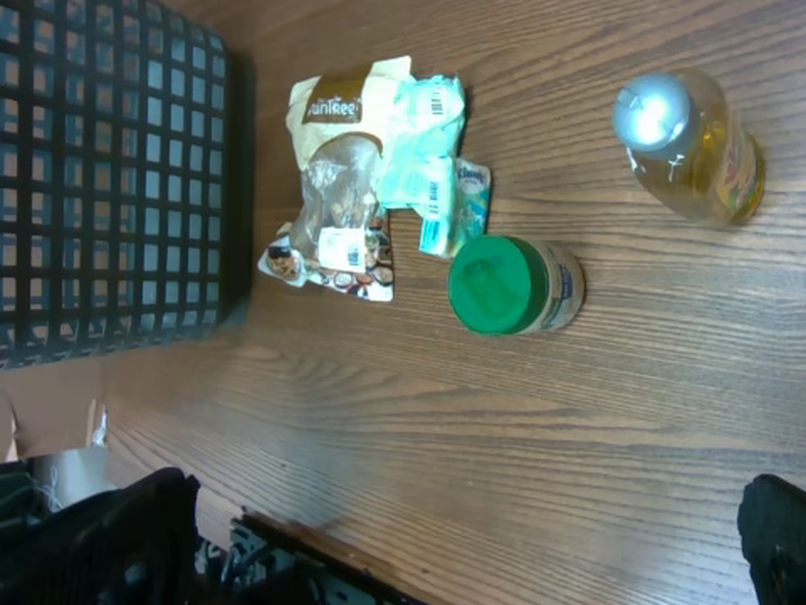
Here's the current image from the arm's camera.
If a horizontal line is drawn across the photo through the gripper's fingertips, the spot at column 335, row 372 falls above it.
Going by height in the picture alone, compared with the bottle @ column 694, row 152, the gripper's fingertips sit lower.
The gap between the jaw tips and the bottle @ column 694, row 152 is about 19 cm.
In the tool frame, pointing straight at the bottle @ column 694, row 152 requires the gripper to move up.
